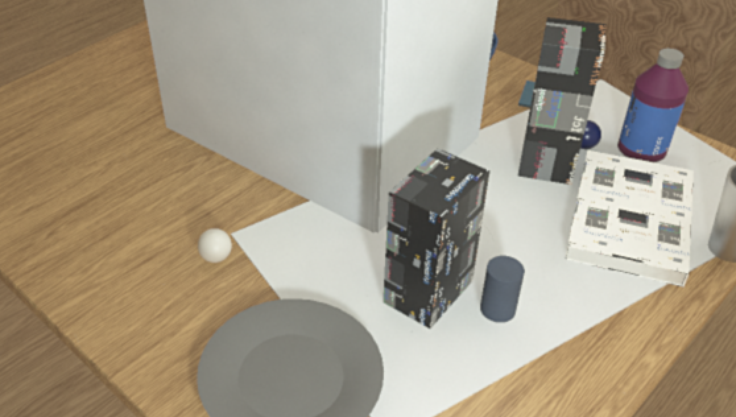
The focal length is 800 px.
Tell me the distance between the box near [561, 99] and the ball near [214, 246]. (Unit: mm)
approximately 480 mm
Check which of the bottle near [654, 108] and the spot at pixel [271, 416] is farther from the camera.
the bottle near [654, 108]
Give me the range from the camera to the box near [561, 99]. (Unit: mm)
approximately 1051 mm
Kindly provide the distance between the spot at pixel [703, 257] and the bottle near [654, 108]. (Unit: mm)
approximately 213 mm
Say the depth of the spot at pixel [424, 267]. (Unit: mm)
approximately 882 mm
